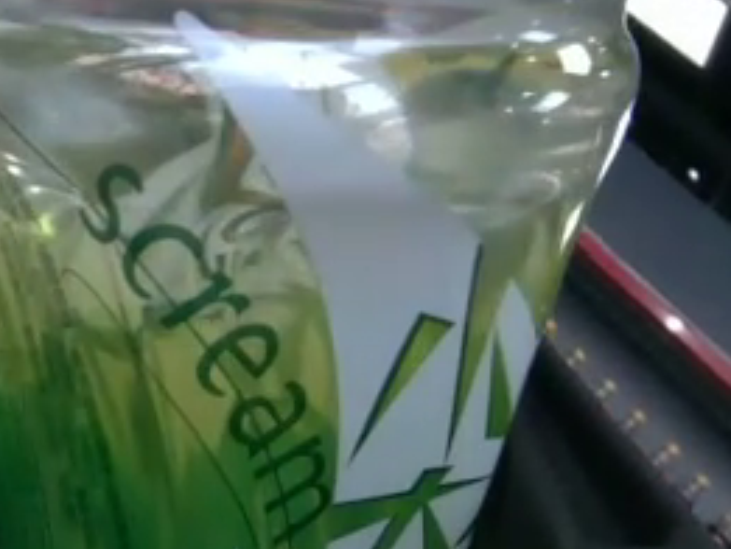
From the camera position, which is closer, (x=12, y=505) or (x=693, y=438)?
(x=12, y=505)

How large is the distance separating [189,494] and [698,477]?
2.287m

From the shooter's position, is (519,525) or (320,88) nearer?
(320,88)

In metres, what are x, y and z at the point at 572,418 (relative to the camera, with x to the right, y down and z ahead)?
(0.020, 0.015, 0.100)

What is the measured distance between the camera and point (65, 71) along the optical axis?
0.066 metres

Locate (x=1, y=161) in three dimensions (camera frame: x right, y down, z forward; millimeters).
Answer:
(-28, -9, 68)

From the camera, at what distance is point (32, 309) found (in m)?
0.073

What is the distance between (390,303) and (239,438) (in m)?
0.017

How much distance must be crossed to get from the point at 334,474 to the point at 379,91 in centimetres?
3.3

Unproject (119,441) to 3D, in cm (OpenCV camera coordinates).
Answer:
(-2.1, 1.4, 7.6)

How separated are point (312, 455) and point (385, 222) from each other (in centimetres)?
2.1

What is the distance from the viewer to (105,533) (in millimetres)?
79

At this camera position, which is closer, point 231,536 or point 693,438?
point 231,536

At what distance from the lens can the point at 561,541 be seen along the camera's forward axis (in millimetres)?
85

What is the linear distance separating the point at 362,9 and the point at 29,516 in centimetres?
5.4

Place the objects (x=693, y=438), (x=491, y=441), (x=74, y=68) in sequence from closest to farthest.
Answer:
(x=74, y=68) → (x=491, y=441) → (x=693, y=438)

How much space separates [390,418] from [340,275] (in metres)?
0.015

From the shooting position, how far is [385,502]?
84mm

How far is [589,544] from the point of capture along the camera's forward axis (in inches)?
3.37

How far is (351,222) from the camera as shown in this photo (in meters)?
0.071

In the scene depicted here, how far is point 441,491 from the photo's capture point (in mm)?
88

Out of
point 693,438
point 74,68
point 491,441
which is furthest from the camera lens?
point 693,438

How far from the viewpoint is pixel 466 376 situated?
83mm
